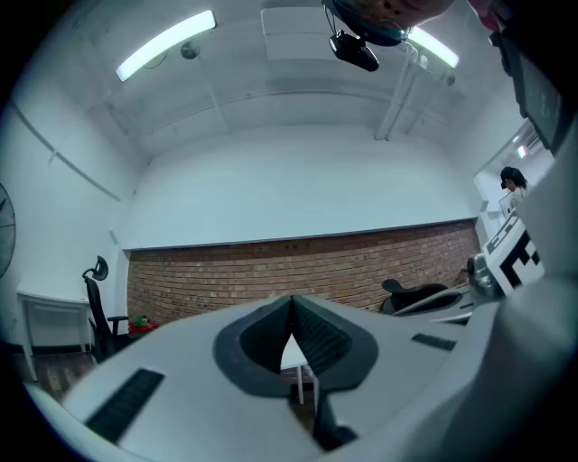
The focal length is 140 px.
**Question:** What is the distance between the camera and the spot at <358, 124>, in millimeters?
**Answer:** 1669

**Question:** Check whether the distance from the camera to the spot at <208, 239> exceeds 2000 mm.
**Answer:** No

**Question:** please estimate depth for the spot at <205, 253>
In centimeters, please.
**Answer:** 122.7

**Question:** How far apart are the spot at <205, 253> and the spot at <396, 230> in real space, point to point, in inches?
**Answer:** 77.9

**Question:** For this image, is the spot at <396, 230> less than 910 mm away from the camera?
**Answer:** No

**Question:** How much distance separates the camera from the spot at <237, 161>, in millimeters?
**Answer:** 1451

